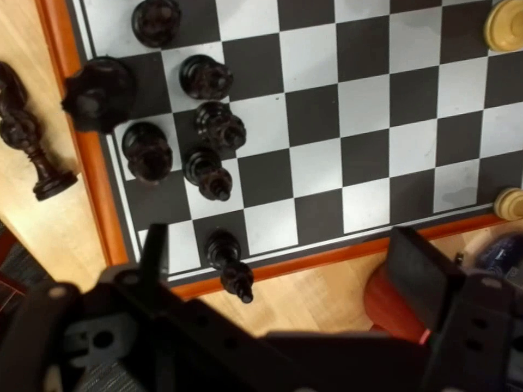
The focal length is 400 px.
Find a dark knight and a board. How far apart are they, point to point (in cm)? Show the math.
Dark knight: at (18, 133), depth ≈ 25.0 cm
Board: at (317, 167), depth ≈ 30.0 cm
Difference in the image plane ≈ 20.2 cm
Depth difference = 30.0 − 25.0 = 5.0 cm
Total distance = √(difference in the image plane² + depth difference²) = √(20.2² + 5.0²) = 20.8 cm
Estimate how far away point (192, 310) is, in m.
0.093
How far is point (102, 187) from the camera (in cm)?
28.3
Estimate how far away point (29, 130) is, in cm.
25.2
